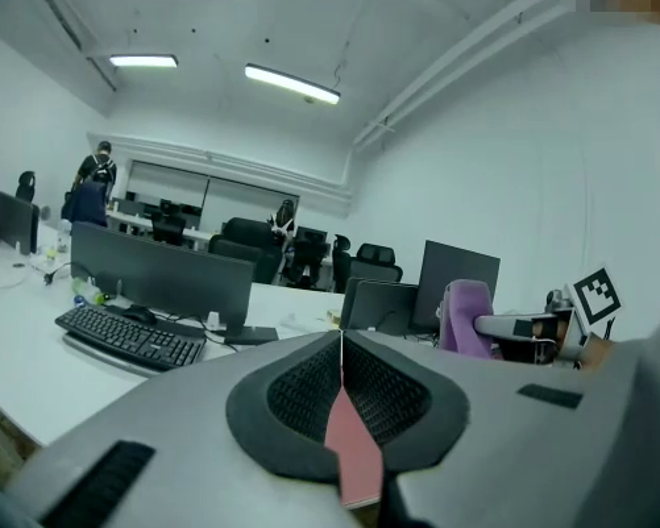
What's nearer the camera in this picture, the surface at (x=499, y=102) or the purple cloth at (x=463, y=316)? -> It's the purple cloth at (x=463, y=316).
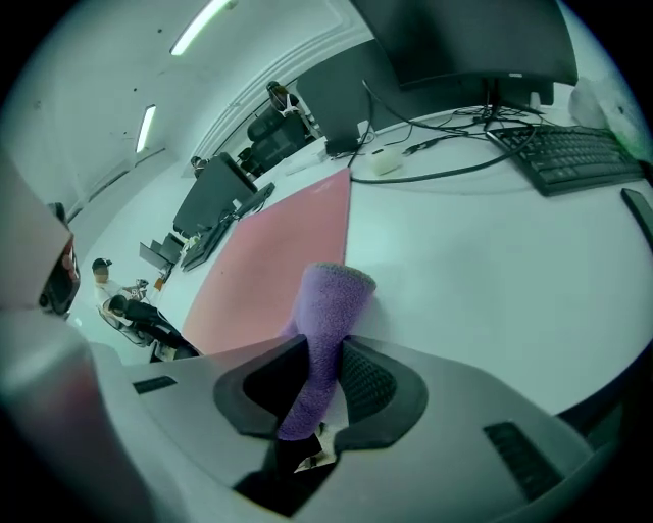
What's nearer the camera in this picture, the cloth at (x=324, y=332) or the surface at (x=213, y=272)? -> It's the cloth at (x=324, y=332).
